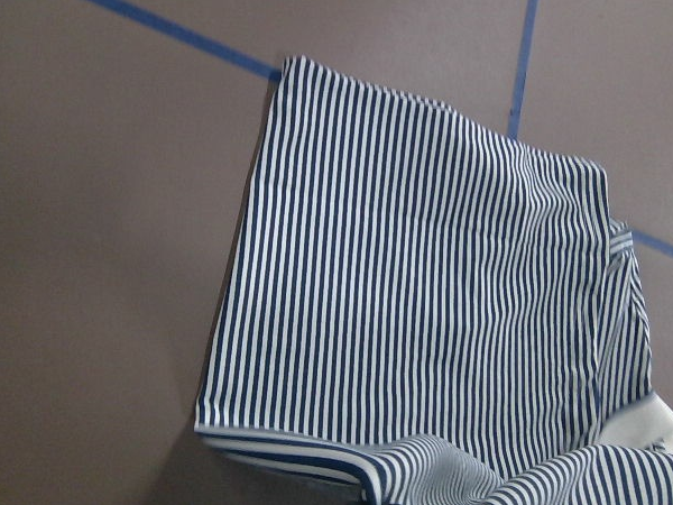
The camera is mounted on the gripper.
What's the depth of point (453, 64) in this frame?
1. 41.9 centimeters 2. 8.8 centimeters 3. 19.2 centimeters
1
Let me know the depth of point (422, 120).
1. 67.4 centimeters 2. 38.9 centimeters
2
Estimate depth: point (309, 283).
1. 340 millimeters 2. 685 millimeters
1
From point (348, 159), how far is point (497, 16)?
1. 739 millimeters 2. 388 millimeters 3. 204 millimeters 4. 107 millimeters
3
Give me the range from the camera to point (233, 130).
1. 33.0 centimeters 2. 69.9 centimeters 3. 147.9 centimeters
1
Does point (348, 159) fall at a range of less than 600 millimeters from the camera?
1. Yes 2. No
1
